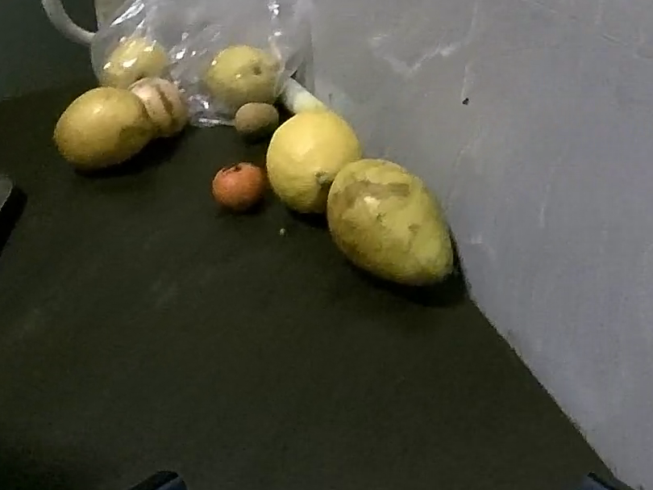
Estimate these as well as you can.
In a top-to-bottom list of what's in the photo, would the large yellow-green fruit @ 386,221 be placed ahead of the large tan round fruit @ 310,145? No.
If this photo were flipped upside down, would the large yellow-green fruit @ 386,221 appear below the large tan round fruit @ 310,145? No.
